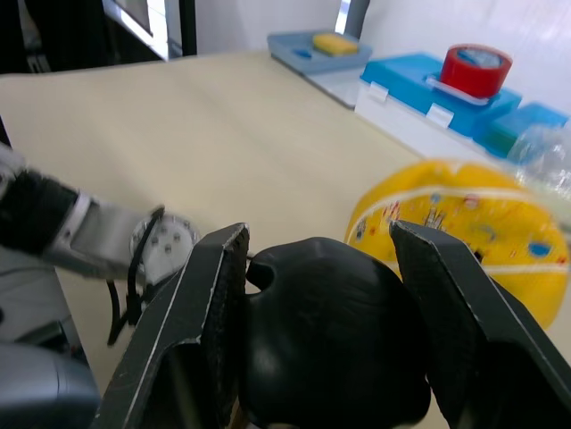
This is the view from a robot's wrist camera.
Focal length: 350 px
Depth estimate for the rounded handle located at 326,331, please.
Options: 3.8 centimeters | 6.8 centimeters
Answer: 6.8 centimeters
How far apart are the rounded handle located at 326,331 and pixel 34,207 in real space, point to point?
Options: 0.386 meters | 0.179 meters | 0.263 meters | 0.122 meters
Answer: 0.263 meters
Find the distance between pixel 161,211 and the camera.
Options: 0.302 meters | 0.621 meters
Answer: 0.302 meters
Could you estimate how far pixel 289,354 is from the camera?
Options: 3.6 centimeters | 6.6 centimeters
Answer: 6.6 centimeters
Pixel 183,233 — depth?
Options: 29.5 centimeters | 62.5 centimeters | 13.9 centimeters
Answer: 29.5 centimeters
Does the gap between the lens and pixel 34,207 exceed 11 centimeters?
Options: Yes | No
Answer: Yes
